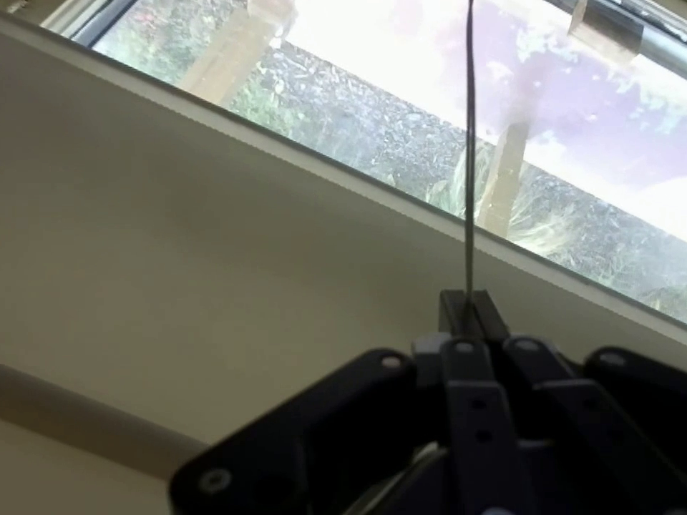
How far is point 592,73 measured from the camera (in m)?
0.725

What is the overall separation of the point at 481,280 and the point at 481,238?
0.132 feet

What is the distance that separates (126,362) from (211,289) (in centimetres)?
6.0

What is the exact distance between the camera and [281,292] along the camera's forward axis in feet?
1.062

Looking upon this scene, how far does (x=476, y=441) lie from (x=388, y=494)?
17 mm

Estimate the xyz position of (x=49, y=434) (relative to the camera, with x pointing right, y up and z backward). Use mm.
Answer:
(-138, -84, -256)

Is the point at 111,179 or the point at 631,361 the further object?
the point at 111,179

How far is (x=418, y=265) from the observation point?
1.206 ft

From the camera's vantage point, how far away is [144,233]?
316mm

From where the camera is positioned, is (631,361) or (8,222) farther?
(8,222)

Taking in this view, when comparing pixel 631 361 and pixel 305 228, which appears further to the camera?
pixel 305 228

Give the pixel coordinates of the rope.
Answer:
[471,157]

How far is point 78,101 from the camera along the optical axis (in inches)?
13.86

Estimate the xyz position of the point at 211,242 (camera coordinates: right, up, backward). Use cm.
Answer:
(-8.0, 0.9, -32.6)

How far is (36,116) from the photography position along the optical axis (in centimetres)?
33.8

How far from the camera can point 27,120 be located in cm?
33.5

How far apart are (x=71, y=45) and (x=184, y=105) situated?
0.289 feet

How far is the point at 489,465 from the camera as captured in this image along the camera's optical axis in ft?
0.259
